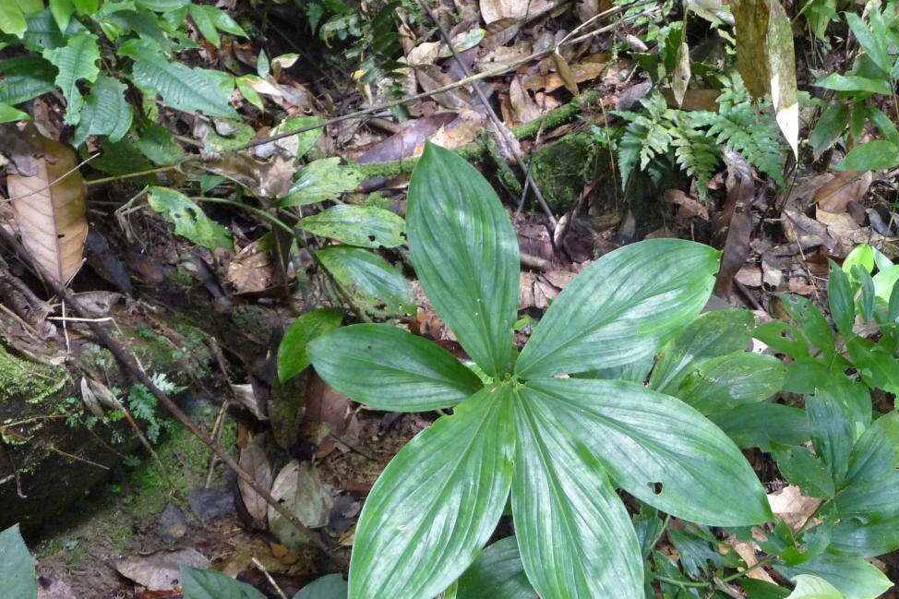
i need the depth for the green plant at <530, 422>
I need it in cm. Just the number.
72.3
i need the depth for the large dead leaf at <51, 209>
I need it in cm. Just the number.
92.2
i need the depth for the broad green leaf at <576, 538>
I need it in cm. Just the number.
68.7
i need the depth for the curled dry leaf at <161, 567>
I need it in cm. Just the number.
91.8
